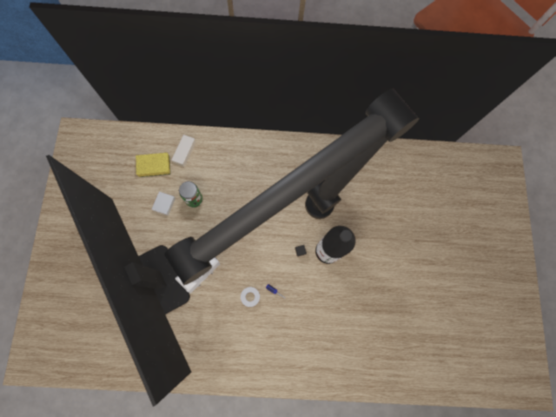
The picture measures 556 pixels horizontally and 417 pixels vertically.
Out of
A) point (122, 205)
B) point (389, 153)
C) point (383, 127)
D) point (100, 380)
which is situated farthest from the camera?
point (389, 153)

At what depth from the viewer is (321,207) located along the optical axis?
1.203m

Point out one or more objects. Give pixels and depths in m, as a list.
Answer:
- bottle (335,244): 1.046 m
- jar (190,194): 1.220 m
- sponge (153,164): 1.330 m
- monitor (129,283): 0.976 m

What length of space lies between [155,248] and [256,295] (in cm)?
38.3

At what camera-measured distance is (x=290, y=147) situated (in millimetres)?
1401

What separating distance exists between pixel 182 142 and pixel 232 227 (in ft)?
2.078

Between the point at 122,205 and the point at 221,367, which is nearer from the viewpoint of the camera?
the point at 221,367

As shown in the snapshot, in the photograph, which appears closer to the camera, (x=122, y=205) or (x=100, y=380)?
(x=100, y=380)

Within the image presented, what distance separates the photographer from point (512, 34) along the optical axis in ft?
5.766

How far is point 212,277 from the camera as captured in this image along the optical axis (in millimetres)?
1270

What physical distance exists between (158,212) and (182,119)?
745 millimetres

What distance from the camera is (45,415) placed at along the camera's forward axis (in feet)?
5.563

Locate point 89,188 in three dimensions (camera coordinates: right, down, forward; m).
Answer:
(-0.536, -0.058, 1.060)

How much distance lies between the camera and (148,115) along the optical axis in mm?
1874

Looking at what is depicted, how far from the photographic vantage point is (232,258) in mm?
1289

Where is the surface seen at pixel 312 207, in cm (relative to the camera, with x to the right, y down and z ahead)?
(12.1, -0.5, 130.9)

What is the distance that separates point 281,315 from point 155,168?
0.679 m

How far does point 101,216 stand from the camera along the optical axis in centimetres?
102.7
